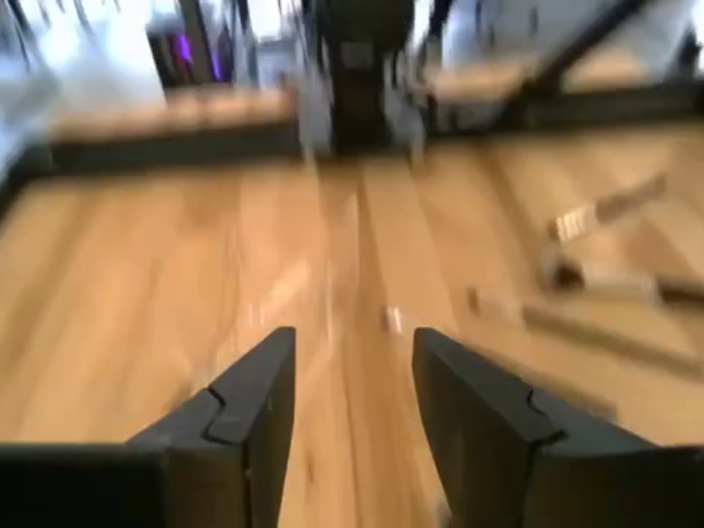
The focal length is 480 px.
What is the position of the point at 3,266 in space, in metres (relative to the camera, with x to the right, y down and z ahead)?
(-0.308, 0.002, 0.394)

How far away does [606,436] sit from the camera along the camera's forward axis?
0.206 feet

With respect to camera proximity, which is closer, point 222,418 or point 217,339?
point 222,418

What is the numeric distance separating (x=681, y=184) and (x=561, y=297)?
0.624 ft

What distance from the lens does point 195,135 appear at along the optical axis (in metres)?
0.52

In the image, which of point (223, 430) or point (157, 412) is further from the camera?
point (157, 412)

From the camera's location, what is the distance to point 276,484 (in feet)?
0.26

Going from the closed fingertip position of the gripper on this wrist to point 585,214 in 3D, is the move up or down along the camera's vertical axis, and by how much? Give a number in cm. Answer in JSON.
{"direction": "up", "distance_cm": 6.1}

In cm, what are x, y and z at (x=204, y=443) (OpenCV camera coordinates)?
(-1.8, 2.2, 5.6)

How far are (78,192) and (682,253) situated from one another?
0.54 metres

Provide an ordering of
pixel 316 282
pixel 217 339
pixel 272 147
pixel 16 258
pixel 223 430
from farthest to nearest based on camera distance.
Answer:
1. pixel 272 147
2. pixel 16 258
3. pixel 316 282
4. pixel 217 339
5. pixel 223 430

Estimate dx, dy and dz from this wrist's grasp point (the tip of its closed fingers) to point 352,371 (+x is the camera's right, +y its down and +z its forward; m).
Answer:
(-0.001, 0.049, 0.195)

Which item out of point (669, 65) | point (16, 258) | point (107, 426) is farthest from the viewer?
point (669, 65)

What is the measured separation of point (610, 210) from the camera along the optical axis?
1.351ft

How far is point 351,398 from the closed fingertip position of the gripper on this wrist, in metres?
0.19

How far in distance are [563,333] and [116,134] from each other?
1.626 feet

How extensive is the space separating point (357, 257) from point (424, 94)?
230 millimetres

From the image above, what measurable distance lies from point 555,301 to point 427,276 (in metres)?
0.09

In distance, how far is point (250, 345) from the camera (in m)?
0.32

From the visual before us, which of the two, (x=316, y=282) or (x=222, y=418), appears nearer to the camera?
(x=222, y=418)

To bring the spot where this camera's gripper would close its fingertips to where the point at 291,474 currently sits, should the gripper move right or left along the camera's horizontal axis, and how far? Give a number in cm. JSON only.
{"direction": "left", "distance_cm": 3.5}

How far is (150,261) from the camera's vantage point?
0.39 meters

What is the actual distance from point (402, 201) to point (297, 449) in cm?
24.4

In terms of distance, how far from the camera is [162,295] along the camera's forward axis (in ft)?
1.18

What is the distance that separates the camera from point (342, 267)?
37.4cm

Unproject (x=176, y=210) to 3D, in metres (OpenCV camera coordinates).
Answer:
(-0.168, -0.051, 0.442)

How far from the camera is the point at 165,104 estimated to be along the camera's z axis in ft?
1.93
